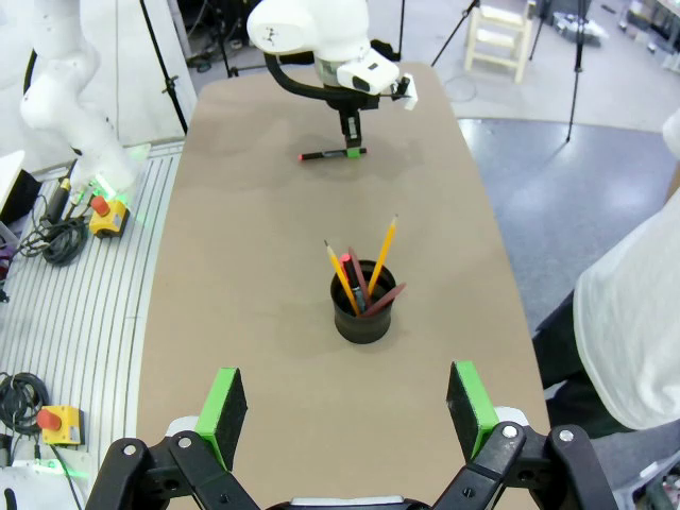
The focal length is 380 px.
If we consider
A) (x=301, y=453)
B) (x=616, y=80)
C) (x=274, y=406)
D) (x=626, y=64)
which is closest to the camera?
(x=301, y=453)

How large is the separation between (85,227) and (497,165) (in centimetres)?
194.6

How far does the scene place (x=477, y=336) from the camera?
0.540m

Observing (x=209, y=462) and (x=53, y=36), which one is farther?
(x=53, y=36)

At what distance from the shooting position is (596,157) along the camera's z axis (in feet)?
6.536

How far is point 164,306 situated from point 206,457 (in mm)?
557

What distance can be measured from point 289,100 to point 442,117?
1.149 feet

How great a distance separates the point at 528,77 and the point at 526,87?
179mm

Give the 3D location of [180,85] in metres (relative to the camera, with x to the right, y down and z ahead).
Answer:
(-0.899, -1.006, 1.850)

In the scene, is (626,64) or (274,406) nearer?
(274,406)

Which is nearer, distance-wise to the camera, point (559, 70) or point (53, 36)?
point (53, 36)

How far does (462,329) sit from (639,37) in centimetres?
519.8

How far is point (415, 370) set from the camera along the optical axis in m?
0.521

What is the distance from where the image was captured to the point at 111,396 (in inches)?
25.13

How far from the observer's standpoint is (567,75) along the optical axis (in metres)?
2.462

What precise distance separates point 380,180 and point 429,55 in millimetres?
2377

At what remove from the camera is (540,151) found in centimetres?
201.6

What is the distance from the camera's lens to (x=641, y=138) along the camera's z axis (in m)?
2.100

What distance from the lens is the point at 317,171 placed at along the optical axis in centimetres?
71.5

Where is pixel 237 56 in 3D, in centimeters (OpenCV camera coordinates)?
(-80.6, -161.6, 259.5)

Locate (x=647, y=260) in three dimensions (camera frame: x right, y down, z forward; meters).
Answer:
(0.445, -0.009, 0.438)

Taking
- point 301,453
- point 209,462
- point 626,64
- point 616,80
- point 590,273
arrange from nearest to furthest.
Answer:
1. point 209,462
2. point 301,453
3. point 590,273
4. point 616,80
5. point 626,64

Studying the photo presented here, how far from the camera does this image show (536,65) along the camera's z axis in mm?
2519
